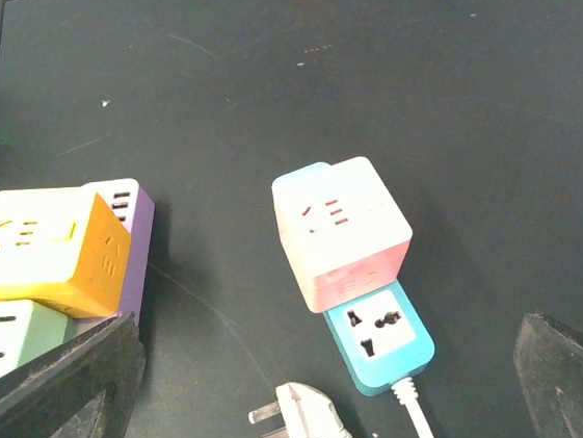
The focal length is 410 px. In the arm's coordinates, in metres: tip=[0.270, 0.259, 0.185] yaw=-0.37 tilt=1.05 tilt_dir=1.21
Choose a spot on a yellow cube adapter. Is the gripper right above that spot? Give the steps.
Yellow cube adapter: at (59, 246)
Going straight down, the gripper lands at: (332, 414)
Offset right in the image ~ -0.145 m
Offset up in the image ~ 0.072 m
Image right, in the arm's axes = (cos(yaw), sin(yaw)) = (cos(-0.37), sin(-0.37)) = (0.932, -0.362)
Image up, in the arm's axes = (-sin(yaw), cos(yaw)) = (0.362, 0.932)
Move = offset right * image right + offset up * image up = -0.145 * (0.932, -0.362) + 0.072 * (0.362, 0.932) = (-0.109, 0.120) m
New position = tip + move = (0.270, 0.259) + (-0.109, 0.120) = (0.161, 0.379) m
Distance to move = sqrt((-0.109)**2 + 0.120**2) = 0.162 m
Lined up (within 0.02 m)? 0.162 >= 0.02, so no
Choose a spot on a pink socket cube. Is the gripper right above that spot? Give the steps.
Pink socket cube: at (344, 230)
Going straight down, the gripper lands at: (332, 414)
Offset right in the image ~ 0.007 m
Offset up in the image ~ 0.077 m
Image right, in the arm's axes = (cos(yaw), sin(yaw)) = (cos(-0.37), sin(-0.37)) = (0.932, -0.362)
Image up, in the arm's axes = (-sin(yaw), cos(yaw)) = (0.362, 0.932)
Move = offset right * image right + offset up * image up = 0.007 * (0.932, -0.362) + 0.077 * (0.362, 0.932) = (0.034, 0.069) m
New position = tip + move = (0.270, 0.259) + (0.034, 0.069) = (0.304, 0.328) m
Distance to move = sqrt(0.034**2 + 0.069**2) = 0.077 m
Lined up (within 0.02 m)? 0.077 >= 0.02, so no
